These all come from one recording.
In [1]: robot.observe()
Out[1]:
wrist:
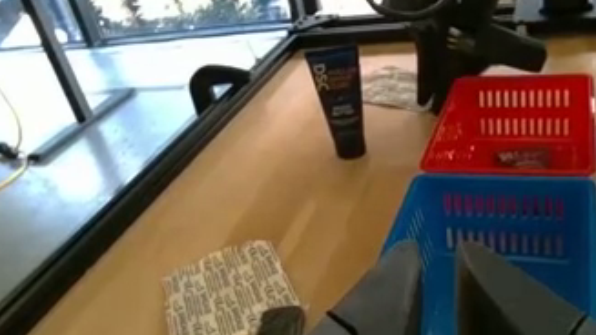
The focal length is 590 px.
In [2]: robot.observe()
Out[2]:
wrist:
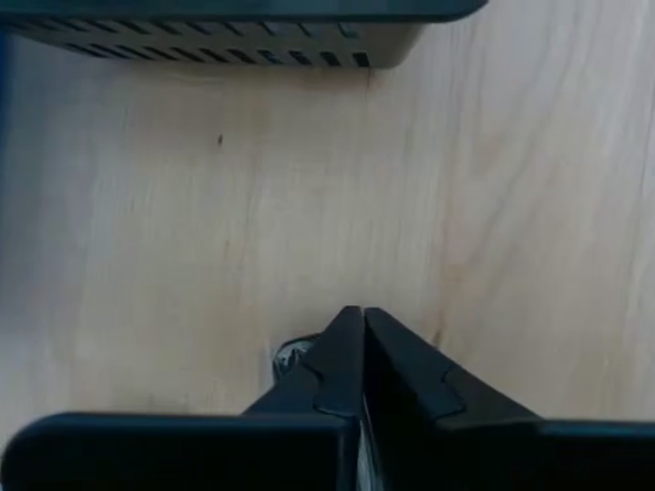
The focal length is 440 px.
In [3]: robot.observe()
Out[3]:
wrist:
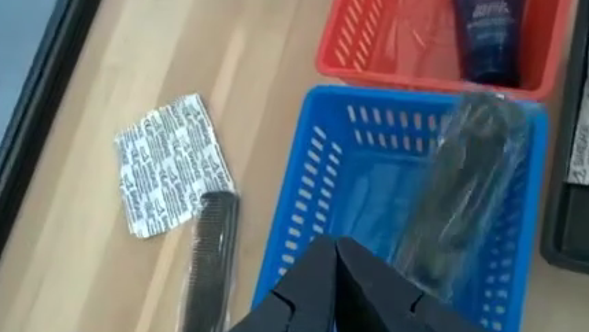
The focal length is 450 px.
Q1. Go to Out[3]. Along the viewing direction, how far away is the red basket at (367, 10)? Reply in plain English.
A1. I'd say 11 inches.

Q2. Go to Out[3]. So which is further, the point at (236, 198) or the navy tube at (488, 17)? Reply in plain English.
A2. I think the point at (236, 198).

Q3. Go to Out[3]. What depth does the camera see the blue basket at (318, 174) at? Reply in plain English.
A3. Roughly 10 inches from the viewpoint.

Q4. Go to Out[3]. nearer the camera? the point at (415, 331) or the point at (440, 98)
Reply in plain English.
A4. That's the point at (415, 331).

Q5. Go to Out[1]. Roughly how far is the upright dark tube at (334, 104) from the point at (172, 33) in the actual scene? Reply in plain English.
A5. They're about 136 inches apart.

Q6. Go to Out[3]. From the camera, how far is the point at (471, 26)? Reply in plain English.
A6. 10 inches.

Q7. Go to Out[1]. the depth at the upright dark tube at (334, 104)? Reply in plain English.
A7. That's 21 inches.

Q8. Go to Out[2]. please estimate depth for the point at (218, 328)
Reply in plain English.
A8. Approximately 5 inches.

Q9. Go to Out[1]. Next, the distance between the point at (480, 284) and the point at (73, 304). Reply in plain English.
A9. Just about 16 inches.

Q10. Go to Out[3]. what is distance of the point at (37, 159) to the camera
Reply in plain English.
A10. Depth: 14 inches.

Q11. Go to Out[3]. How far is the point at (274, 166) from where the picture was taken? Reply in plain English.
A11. 12 inches from the camera.

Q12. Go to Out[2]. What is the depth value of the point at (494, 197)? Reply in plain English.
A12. Looks like 4 inches.

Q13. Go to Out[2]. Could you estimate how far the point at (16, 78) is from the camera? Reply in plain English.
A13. 5 inches, roughly.

